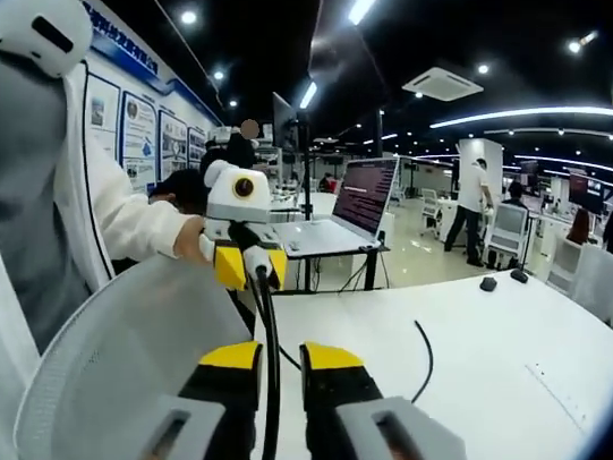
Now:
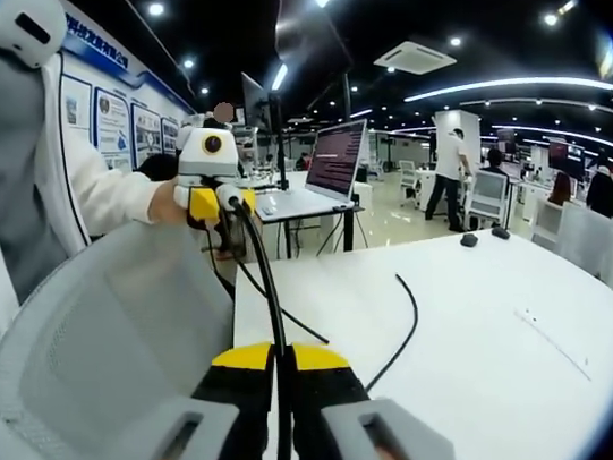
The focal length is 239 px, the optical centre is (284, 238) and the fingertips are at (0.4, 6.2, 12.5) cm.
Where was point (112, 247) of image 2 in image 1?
[135, 284]
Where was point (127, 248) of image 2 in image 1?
[150, 285]
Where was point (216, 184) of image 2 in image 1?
[245, 238]
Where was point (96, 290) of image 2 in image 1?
[118, 329]
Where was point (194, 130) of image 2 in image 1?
[224, 169]
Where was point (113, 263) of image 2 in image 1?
[136, 300]
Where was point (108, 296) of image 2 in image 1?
[130, 335]
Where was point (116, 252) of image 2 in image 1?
[139, 289]
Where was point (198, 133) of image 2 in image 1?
[229, 172]
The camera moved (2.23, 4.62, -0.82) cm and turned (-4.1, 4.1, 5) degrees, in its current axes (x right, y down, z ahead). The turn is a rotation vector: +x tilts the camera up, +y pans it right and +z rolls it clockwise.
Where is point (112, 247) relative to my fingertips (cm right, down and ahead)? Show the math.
Match in image 1: (135, 284)
Lens distortion: too large to triangulate
Depth ≈ 24.8 cm
Right of the camera ≈ -22.0 cm
Down from the camera ≈ 1.2 cm
From the fingertips = (right, down, depth) - fingertips = (-22.0, 1.2, 24.8) - (0.4, 6.2, 12.5) = (-22.4, -5.0, 12.3) cm
Between the fingers? no
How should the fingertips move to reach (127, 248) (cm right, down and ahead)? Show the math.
Match in image 1: (150, 285)
Lens distortion: too large to triangulate
Depth ≈ 27.6 cm
Right of the camera ≈ -21.5 cm
Down from the camera ≈ 1.4 cm
From the fingertips = (right, down, depth) - fingertips = (-21.5, 1.4, 27.6) - (0.4, 6.2, 12.5) = (-21.9, -4.8, 15.1) cm
Between the fingers? no
